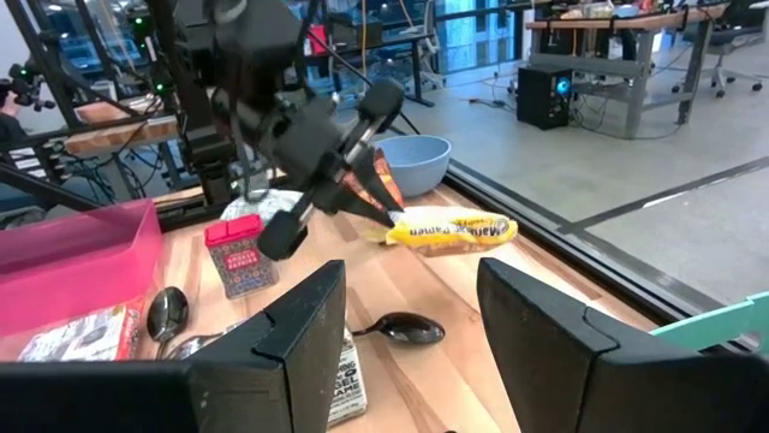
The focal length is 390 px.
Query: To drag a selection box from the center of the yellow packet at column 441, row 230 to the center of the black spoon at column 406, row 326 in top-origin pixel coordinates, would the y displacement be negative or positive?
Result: positive
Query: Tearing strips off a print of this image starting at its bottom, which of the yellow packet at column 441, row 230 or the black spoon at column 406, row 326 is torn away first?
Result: the black spoon
